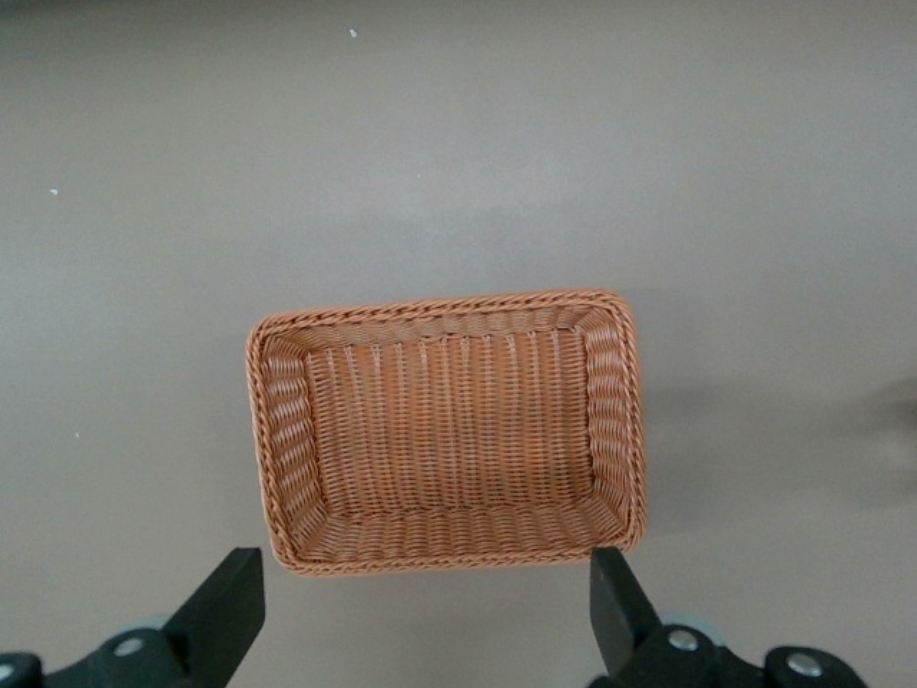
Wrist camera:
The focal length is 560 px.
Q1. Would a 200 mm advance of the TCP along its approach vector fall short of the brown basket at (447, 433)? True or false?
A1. true

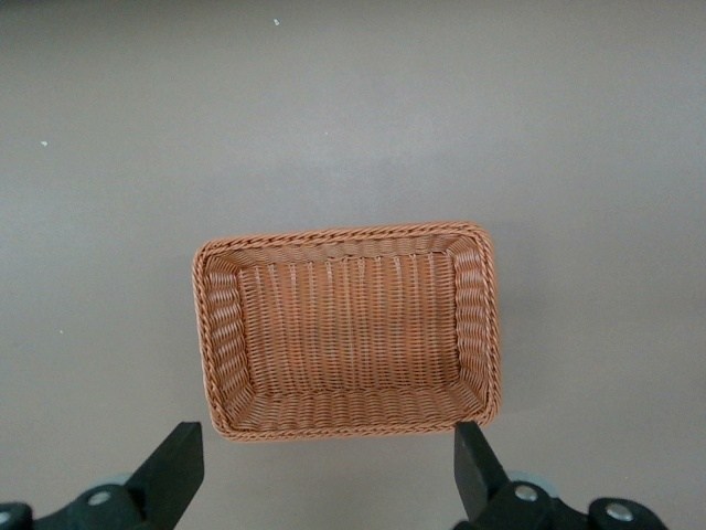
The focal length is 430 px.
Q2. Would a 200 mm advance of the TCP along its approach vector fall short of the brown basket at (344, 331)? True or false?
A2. true

